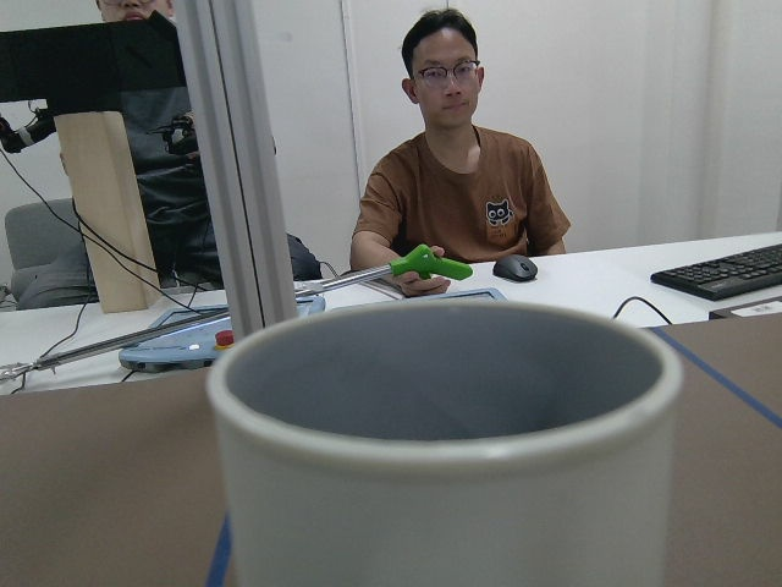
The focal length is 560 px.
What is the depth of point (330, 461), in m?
0.076
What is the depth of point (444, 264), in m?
0.983
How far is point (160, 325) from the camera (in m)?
0.895
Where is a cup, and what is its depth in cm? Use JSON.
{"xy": [424, 495], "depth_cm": 7.3}
